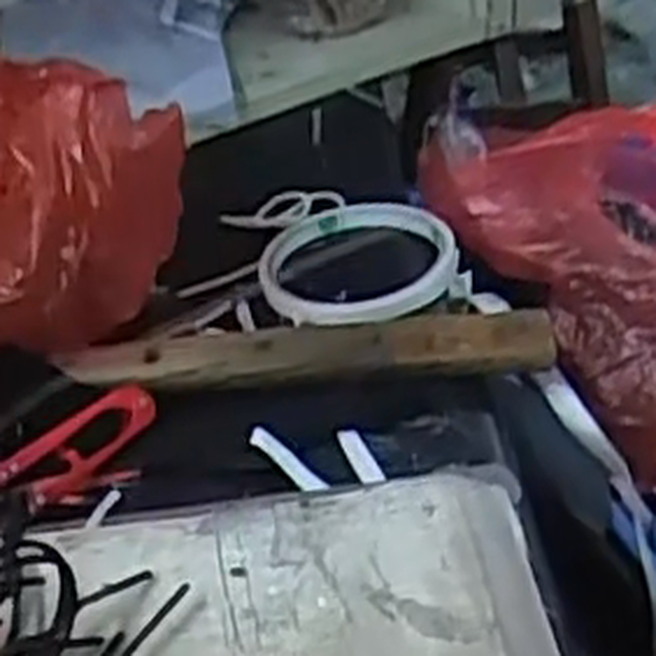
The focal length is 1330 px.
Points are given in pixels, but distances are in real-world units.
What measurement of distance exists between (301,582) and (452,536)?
0.165 ft

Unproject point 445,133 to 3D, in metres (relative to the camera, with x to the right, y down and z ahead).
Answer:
(0.067, -0.110, 0.774)

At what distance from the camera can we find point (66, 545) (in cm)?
42.9

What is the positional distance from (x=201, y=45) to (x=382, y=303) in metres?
0.256

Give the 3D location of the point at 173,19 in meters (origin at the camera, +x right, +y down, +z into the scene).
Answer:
(-0.084, -0.166, 0.735)

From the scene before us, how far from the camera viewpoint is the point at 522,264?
0.737 m

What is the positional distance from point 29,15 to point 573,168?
0.332m

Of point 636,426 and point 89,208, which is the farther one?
point 636,426

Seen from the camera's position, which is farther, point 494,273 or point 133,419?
point 494,273

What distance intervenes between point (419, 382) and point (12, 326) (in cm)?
15.5

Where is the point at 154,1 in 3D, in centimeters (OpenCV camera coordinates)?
(-9.4, -17.6, 73.8)

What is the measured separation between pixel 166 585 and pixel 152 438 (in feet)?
0.332

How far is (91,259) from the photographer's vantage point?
0.494m

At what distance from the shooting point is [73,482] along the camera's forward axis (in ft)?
1.592

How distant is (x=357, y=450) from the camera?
492 mm

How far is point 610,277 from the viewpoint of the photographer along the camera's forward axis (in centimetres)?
70.2

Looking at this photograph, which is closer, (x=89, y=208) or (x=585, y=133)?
(x=89, y=208)

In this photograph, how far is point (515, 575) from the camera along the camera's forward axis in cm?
41.1

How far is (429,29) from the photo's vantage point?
77.5cm

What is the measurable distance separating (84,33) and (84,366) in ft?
0.931

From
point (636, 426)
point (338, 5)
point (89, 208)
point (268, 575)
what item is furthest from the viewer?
point (338, 5)

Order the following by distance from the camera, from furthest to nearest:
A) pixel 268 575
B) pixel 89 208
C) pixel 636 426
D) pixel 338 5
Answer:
pixel 338 5 → pixel 636 426 → pixel 89 208 → pixel 268 575

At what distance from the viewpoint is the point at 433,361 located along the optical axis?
1.686 feet
